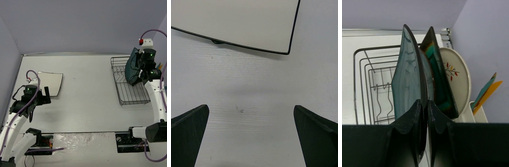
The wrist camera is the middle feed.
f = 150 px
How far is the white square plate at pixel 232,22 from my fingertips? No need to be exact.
0.17m.
